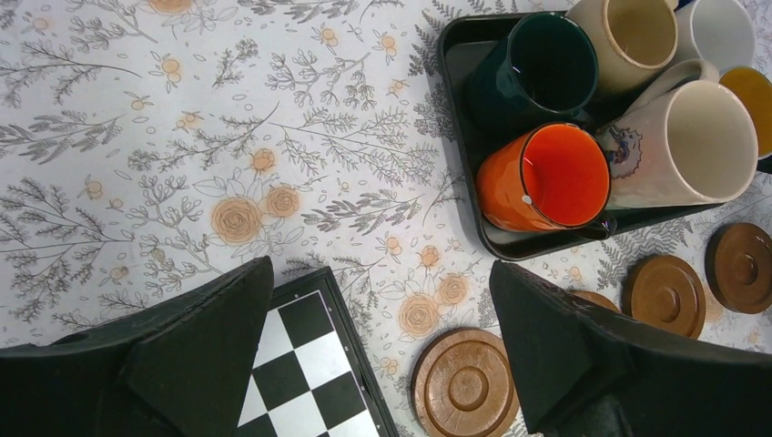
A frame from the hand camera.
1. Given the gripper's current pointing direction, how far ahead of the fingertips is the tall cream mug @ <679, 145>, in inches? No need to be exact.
Roughly 7 in.
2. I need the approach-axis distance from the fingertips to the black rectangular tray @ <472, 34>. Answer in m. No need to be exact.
Roughly 0.32 m.
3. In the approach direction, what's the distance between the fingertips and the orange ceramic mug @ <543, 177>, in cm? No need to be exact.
Estimated 20 cm.
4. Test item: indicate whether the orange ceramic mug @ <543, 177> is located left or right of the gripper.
Looks like right.
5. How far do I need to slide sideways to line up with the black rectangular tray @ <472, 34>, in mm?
88 mm to the right or so.
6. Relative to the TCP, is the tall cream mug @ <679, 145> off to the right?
Yes
